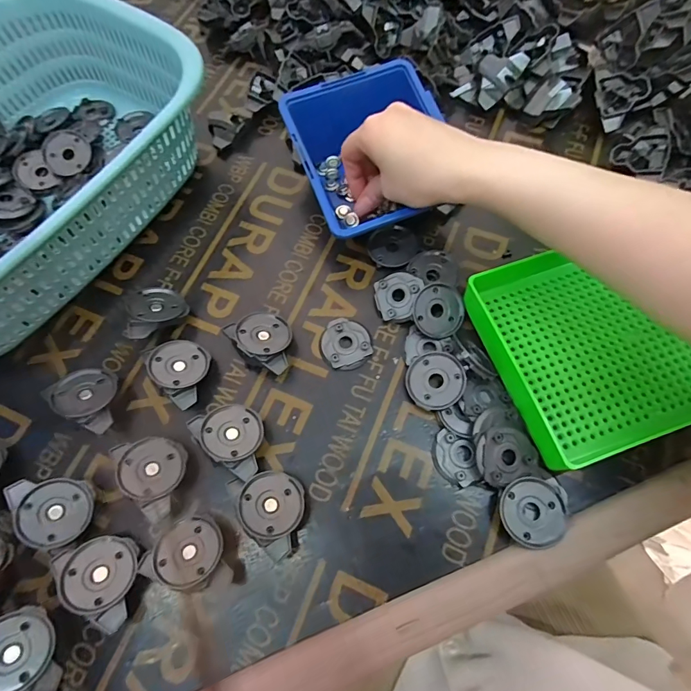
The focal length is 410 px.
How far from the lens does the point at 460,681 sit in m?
0.319

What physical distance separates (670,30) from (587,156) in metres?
0.135

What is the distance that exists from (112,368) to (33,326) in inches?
2.76

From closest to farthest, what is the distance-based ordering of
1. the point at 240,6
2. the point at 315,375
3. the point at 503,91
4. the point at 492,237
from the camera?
the point at 315,375
the point at 492,237
the point at 503,91
the point at 240,6

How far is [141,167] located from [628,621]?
1.859 feet

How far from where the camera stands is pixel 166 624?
26.6cm

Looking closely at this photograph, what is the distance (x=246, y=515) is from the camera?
0.868ft

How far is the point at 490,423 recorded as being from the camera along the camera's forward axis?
28.6 cm

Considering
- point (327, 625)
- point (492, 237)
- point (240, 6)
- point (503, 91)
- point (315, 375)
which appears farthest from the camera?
point (240, 6)

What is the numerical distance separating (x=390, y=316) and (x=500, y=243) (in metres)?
0.121

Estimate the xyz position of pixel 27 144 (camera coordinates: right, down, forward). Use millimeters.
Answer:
(-299, -190, 388)

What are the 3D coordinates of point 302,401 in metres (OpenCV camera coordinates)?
(-0.033, 0.043, 0.317)

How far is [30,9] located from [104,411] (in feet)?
1.176

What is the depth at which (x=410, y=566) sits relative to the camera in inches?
10.74

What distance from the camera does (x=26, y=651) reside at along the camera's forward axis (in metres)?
0.251

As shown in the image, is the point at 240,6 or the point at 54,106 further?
the point at 240,6

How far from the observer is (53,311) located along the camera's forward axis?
33.2cm

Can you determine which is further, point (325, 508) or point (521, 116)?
point (521, 116)

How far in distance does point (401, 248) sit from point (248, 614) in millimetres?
296

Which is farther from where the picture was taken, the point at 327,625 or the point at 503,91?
the point at 503,91

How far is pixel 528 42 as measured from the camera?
41.9cm

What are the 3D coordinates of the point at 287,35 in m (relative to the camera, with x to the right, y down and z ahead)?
(-0.064, -0.344, 0.457)

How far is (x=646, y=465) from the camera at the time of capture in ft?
0.952
